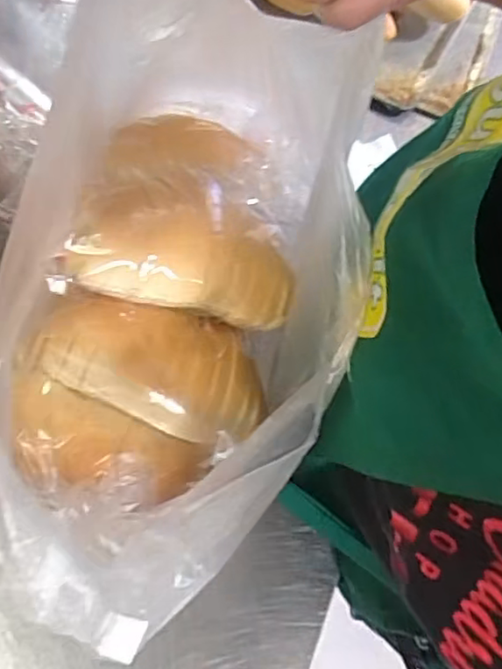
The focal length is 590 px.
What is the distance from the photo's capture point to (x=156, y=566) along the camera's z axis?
0.780 feet

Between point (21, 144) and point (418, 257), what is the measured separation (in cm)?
37.6

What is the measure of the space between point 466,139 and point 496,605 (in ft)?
0.625

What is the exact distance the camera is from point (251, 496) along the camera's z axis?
0.258 metres

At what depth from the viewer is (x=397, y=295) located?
228mm

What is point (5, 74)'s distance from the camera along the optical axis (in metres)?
0.493

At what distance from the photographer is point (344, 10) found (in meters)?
0.196

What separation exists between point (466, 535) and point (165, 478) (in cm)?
16.4

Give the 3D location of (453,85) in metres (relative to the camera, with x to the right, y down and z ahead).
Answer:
(0.191, -0.241, 0.556)

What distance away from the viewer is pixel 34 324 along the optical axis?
292 mm

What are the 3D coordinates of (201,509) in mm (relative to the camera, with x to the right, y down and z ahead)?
(-22, 69, 256)

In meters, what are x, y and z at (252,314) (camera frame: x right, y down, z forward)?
(-0.001, -0.014, 0.334)

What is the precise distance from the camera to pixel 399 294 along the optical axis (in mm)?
227

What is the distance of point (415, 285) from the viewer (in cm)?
21.6

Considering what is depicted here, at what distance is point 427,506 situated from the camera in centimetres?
23.0
